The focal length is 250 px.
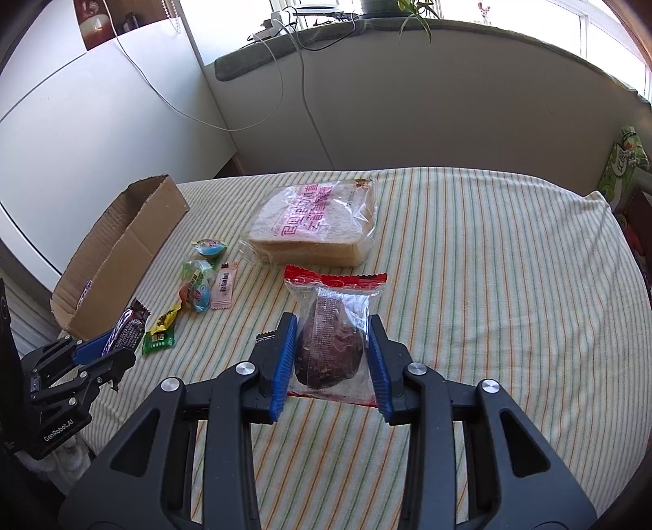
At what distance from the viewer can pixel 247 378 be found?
71 mm

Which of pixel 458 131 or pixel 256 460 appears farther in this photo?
pixel 458 131

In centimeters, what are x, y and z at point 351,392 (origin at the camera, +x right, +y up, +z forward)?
(1.1, -5.9, 9.8)

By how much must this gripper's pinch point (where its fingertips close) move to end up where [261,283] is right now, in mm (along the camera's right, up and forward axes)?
(-60, 13, 88)

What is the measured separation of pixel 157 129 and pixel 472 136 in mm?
753

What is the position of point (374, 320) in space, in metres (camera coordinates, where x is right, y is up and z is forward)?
(0.021, -0.028, 0.107)

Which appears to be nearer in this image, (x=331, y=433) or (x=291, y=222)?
(x=331, y=433)

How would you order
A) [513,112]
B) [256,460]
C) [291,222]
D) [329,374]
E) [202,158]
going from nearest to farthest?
[329,374]
[256,460]
[291,222]
[513,112]
[202,158]

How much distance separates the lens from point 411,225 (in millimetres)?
217

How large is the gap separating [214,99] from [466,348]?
0.804 meters

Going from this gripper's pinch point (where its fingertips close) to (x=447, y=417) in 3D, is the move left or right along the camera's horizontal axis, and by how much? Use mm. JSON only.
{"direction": "right", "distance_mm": 31}

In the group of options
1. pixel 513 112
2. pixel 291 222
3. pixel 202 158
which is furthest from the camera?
pixel 202 158

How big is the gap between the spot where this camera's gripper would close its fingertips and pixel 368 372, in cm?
3.6

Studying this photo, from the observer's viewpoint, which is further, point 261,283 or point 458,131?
point 458,131

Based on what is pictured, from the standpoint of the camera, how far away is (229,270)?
232mm

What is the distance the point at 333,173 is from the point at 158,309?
0.258 m

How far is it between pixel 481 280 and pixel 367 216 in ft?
0.345

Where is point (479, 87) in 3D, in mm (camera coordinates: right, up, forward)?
(331, 373, 380)

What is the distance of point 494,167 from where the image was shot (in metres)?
0.515

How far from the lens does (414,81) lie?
0.425 m

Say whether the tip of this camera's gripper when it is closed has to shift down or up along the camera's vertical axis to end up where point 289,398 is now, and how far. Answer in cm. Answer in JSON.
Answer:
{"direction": "down", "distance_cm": 5.9}

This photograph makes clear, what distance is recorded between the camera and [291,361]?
97 millimetres

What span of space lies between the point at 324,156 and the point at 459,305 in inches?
23.30

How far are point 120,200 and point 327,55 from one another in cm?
51.9

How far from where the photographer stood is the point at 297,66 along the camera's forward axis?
46.1 cm

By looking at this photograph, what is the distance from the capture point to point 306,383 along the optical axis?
0.328ft

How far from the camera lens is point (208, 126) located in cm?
59.0
